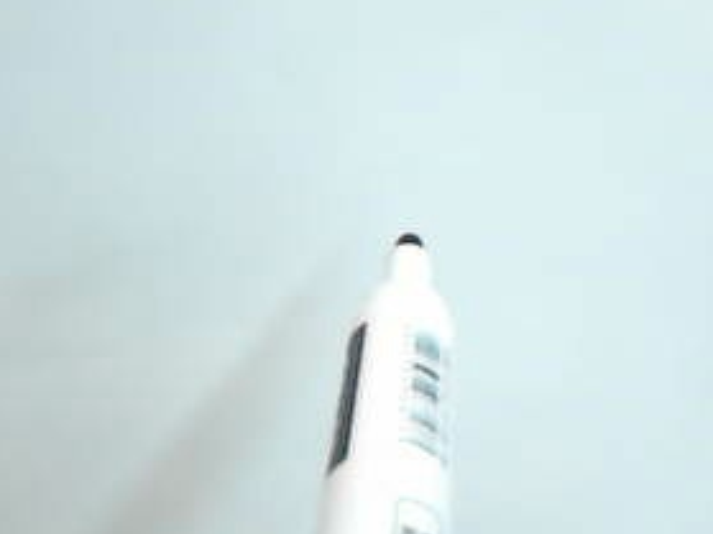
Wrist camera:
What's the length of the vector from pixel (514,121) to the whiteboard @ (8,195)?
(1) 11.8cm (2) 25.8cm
1
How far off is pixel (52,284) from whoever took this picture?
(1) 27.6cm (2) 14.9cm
1
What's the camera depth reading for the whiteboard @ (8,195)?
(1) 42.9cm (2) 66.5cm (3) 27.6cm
3
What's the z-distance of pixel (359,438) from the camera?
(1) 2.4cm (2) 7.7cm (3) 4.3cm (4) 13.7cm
4
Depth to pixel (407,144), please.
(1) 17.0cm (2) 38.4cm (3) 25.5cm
3
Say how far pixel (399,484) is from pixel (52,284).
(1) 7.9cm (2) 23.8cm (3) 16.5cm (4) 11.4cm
3
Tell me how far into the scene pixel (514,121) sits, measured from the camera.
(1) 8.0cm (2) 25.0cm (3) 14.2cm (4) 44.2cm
2
